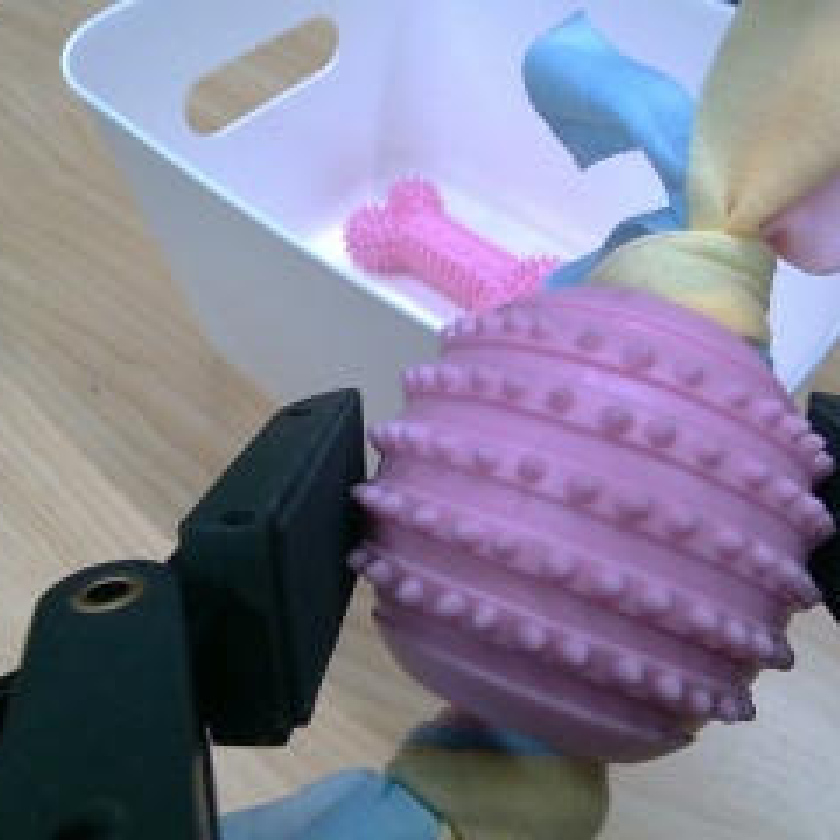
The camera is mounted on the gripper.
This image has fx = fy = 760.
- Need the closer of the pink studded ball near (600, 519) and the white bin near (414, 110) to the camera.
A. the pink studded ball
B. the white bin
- A
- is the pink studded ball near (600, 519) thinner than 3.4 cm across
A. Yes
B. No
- B
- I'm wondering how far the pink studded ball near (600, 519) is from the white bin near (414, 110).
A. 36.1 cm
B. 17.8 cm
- A
